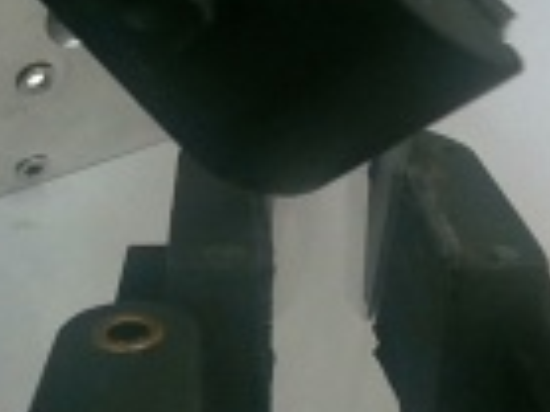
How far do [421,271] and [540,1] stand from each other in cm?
23.7

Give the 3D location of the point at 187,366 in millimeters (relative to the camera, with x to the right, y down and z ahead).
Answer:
(-7, 13, 69)

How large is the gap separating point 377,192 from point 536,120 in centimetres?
18.7

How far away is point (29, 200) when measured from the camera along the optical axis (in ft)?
0.675

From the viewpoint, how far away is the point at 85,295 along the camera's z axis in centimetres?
19.5

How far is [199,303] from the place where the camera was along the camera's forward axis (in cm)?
7.8

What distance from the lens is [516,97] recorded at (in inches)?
10.46

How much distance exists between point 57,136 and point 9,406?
0.200 ft

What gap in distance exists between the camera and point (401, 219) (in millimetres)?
89

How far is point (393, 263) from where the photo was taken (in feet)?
0.300

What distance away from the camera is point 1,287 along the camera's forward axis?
0.191 meters

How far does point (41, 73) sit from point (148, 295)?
10.6 cm

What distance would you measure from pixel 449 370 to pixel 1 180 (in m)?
0.145

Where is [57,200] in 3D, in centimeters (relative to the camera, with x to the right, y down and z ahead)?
(-5.3, -0.1, 20.8)

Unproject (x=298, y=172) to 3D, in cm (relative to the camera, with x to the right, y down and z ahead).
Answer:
(0.2, -0.3, 6.8)

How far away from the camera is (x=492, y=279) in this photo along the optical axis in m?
0.077

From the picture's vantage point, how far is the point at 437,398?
8.0 cm
